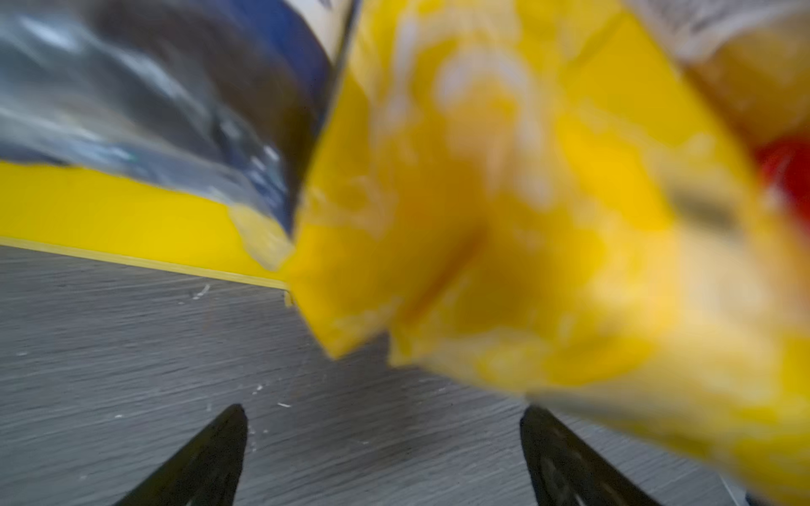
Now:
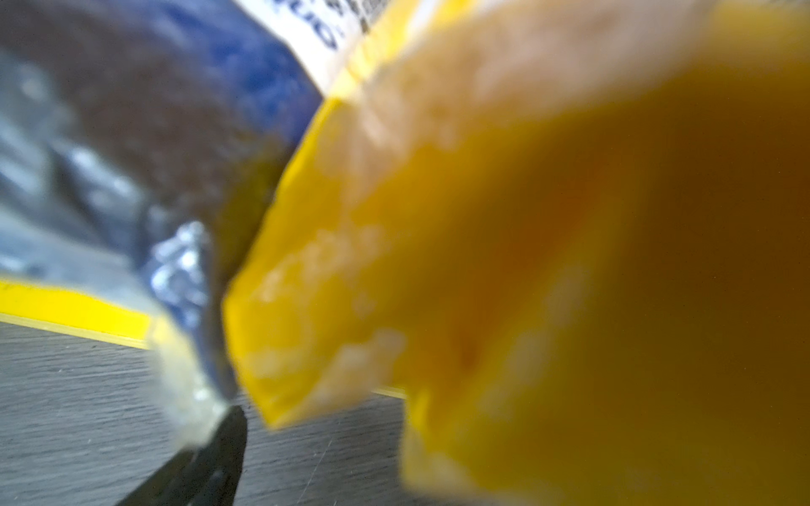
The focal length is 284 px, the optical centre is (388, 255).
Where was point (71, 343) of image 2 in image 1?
[72, 263]
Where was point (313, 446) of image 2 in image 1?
[305, 338]
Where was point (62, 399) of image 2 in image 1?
[79, 309]
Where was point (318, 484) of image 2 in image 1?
[311, 364]
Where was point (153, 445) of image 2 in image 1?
[170, 341]
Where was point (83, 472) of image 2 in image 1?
[114, 361]
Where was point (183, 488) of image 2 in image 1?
on the gripper
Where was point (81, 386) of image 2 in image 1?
[93, 298]
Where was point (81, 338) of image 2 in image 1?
[81, 258]
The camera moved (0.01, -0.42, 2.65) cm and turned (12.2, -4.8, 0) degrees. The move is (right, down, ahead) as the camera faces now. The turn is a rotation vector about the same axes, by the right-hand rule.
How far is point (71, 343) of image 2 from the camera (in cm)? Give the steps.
Match in image 1: (72, 263)
Lens distortion: small
Without the rotation = (72, 263) rotated by (-12.2, 4.8, 0) degrees = (113, 322)
Shift in x = 113 - 71 = 42 px
Pixels from centre = 113 - 388 = -275 px
Depth = (focal length × move right - pixels from centre × move ahead) / shift = (284 × 0.01 - (-275) × 2.65) / 42 = (2.84 - (-728.75)) / 42 = 731.59 / 42 = 17.4 cm
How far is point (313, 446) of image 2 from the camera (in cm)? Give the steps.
Match in image 1: (305, 338)
Lens distortion: small, but non-square pixels can throw off triangulation
Depth by eye ≈ 15.1 cm
